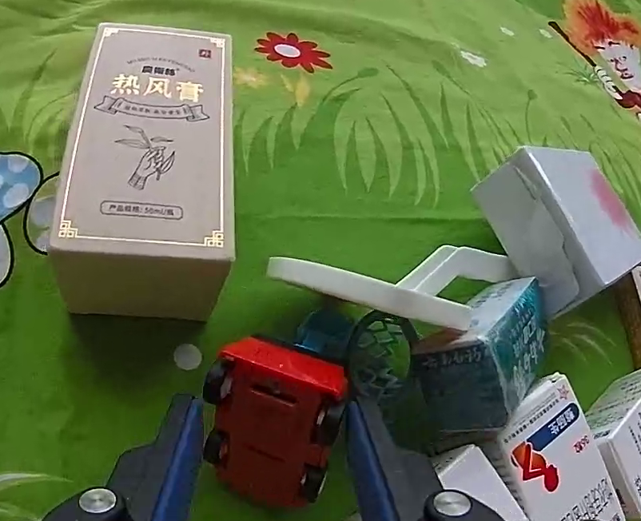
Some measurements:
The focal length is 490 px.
Which one is more distant from the lens: the teal carton at x=488, y=351 or the surface at x=312, y=213? -> the surface at x=312, y=213
Which one is more distant from the lens: the red toy car at x=270, y=435 or the barcoded carton at x=640, y=431? -> the barcoded carton
Which one is more distant from the lens: the beige carton at x=149, y=159 or the surface at x=28, y=268? -> the surface at x=28, y=268
